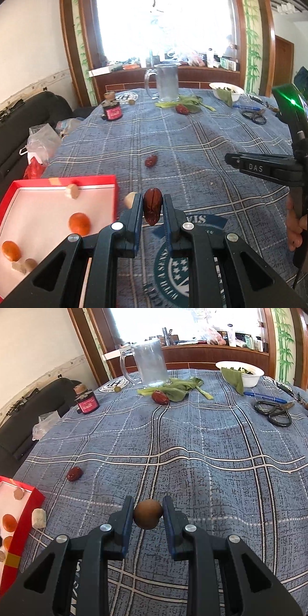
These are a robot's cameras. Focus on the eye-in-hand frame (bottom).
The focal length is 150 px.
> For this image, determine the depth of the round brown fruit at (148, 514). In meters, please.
roughly 0.107 meters
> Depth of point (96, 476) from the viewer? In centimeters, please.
roughly 19.8 centimeters
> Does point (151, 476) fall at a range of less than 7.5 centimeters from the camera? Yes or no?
no
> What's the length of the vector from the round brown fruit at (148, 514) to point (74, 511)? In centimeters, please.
roughly 12.5 centimeters
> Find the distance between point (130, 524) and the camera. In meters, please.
roughly 0.090 meters
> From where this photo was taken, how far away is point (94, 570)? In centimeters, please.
roughly 4.5 centimeters
